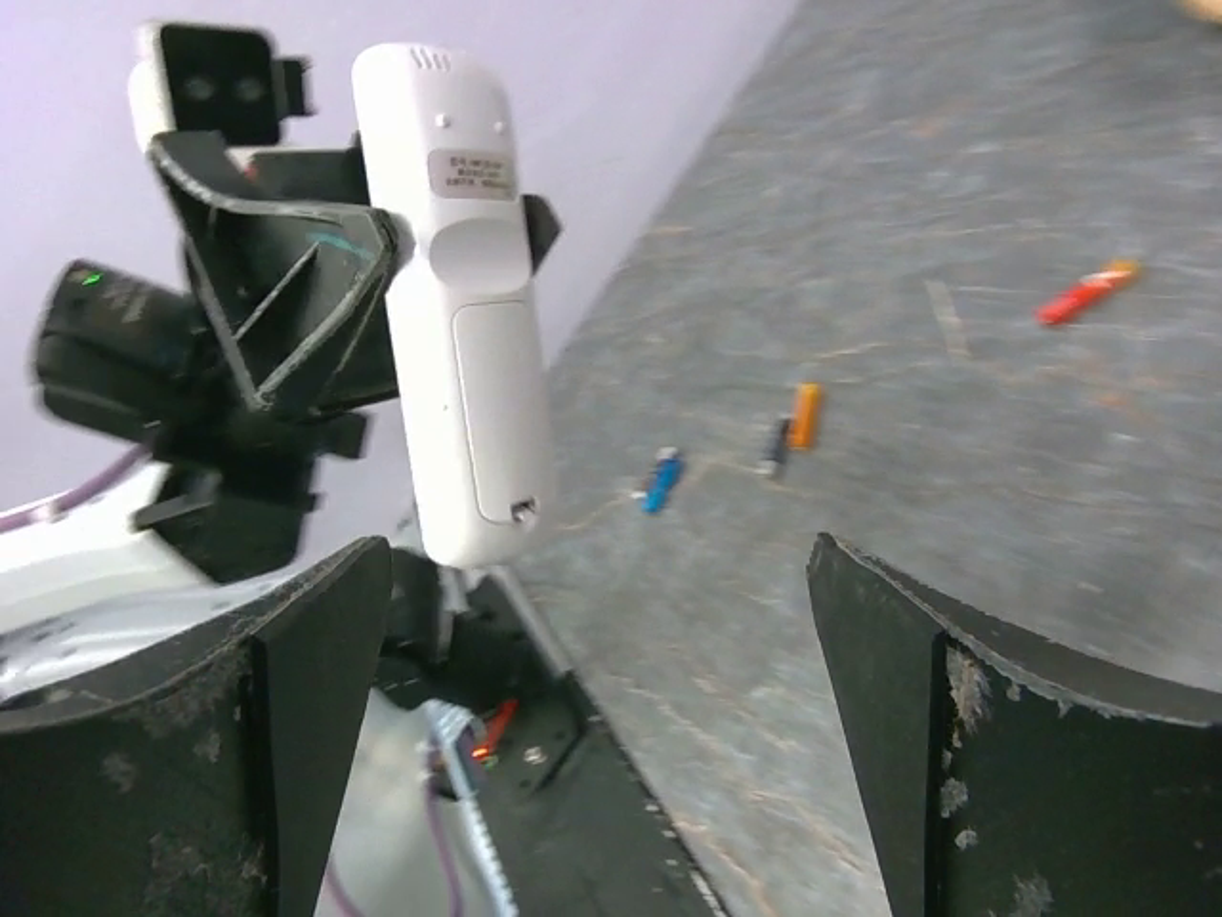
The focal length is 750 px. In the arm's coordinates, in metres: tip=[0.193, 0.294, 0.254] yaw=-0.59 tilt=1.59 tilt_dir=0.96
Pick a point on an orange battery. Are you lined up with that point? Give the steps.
Orange battery: at (804, 425)
Going straight down, the gripper lands at: (1045, 801)
Offset right in the picture: about -0.051 m
Offset up in the picture: about 0.223 m
Picture right, in the arm's axes = (cos(yaw), sin(yaw)) = (cos(-0.59), sin(-0.59)) = (0.831, -0.556)
Picture up, in the arm's axes = (-sin(yaw), cos(yaw)) = (0.556, 0.831)
Move = offset right * picture right + offset up * picture up = -0.051 * (0.831, -0.556) + 0.223 * (0.556, 0.831) = (0.082, 0.214) m
New position = tip + move = (0.193, 0.294) + (0.082, 0.214) = (0.275, 0.508) m
Distance to move = sqrt(0.082^2 + 0.214^2) = 0.229 m
Lined up (within 0.02 m)? 0.229 >= 0.02, so no
